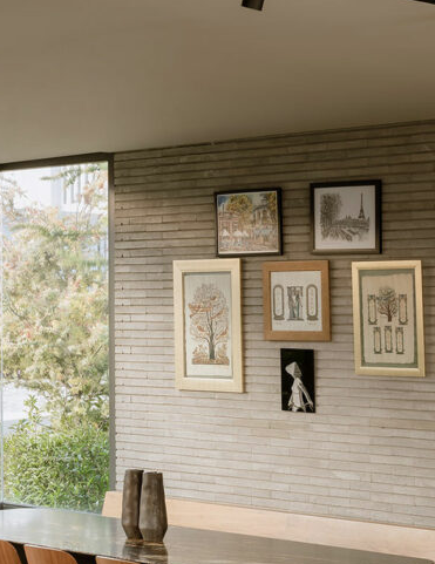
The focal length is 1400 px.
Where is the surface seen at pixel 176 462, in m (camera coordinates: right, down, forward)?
(-0.26, 1.15, 8.93)

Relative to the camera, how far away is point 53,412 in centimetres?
996

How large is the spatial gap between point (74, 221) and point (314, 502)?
9.43 feet

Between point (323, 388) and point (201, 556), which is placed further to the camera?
point (323, 388)

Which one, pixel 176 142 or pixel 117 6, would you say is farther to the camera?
pixel 176 142

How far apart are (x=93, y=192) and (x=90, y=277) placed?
1.94 feet

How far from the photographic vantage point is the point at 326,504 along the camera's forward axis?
8064 mm

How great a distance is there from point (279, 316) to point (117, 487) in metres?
1.84

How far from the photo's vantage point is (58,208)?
32.5ft

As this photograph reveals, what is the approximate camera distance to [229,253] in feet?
28.3

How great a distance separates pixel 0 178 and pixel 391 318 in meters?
3.61

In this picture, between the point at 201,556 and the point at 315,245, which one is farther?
the point at 315,245

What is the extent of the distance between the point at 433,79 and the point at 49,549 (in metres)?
2.88

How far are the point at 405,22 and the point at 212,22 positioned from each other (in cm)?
69

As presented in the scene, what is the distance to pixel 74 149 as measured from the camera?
912cm

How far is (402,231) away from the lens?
7.76m

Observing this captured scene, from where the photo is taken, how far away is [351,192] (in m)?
7.95

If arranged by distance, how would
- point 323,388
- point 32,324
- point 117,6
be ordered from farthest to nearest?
1. point 32,324
2. point 323,388
3. point 117,6

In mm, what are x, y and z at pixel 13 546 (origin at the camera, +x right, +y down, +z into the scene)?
(-1053, 1367, 7219)

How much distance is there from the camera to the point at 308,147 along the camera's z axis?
324 inches

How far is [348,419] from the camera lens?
7969 millimetres

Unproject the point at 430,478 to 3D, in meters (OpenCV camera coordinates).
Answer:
(1.15, 1.06, 7.56)

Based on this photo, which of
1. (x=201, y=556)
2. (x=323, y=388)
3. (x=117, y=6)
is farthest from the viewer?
(x=323, y=388)
